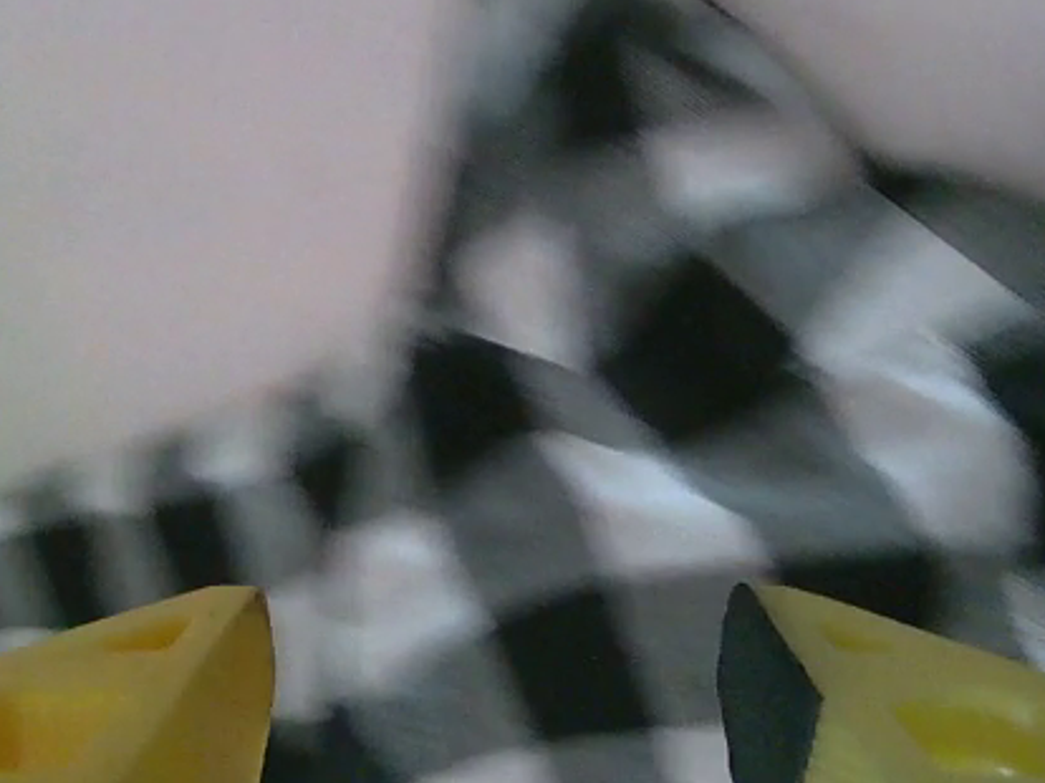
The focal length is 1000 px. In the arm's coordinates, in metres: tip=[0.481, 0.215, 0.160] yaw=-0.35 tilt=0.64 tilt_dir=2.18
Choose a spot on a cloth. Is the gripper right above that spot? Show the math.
Cloth: at (702, 347)
Going straight down, the gripper lands at: (820, 391)
Error right in the picture ~ -0.024 m
Error up in the picture ~ 0.007 m
Picture right, in the arm's axes = (cos(yaw), sin(yaw)) = (cos(-0.35), sin(-0.35)) = (0.939, -0.343)
Picture up, in the arm's axes = (-sin(yaw), cos(yaw)) = (0.343, 0.939)
Move = error right * picture right + error up * picture up = -0.024 * (0.939, -0.343) + 0.007 * (0.343, 0.939) = (-0.020, 0.015) m
Target = tip + move = (0.481, 0.215) + (-0.020, 0.015) = (0.461, 0.230) m
Length of the move = sqrt((-0.020)**2 + 0.015**2) = 0.025 m
Lined up (within 0.02 m)? 0.025 >= 0.02, so no
